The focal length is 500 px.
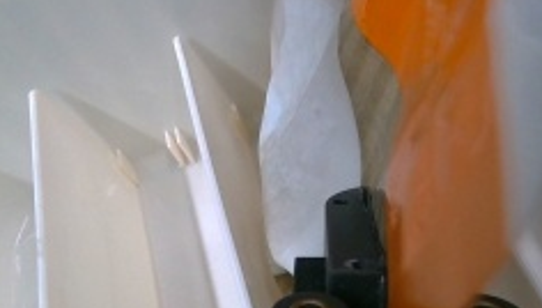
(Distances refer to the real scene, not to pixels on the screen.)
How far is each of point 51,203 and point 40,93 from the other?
44 millimetres

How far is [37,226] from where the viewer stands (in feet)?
0.451

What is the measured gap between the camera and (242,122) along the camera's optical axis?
0.201 metres

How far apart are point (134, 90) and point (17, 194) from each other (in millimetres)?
68

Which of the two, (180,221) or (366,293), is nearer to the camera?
(366,293)

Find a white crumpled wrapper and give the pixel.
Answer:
[304,134]

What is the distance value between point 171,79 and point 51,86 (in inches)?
1.54

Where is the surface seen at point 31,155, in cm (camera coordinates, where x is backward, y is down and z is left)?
(-19.9, 0.1, 9.1)

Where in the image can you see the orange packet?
(442, 148)

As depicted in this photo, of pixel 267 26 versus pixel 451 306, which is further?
pixel 267 26

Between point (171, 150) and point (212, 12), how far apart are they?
65 millimetres

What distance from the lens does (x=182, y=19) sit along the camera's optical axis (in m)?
0.170

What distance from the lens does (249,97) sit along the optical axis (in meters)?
0.200

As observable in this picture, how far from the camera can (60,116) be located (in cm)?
17.5

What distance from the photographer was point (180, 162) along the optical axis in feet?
0.700

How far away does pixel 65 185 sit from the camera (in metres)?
0.158

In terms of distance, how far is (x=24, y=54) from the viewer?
166mm

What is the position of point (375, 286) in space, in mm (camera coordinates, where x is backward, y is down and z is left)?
(-75, 21, -16)

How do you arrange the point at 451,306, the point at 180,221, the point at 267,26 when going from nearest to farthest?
1. the point at 451,306
2. the point at 267,26
3. the point at 180,221
